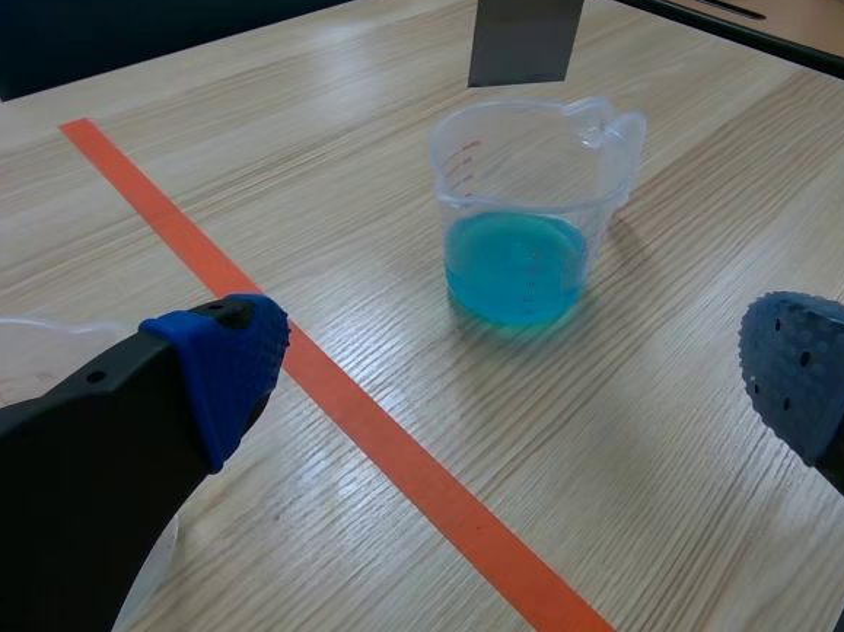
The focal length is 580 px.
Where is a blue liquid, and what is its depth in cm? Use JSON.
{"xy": [515, 267], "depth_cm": 27.1}
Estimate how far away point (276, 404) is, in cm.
26.1
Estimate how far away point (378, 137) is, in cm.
42.0
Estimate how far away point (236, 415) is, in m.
0.099
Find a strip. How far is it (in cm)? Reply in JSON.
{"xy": [521, 577], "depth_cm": 21.3}
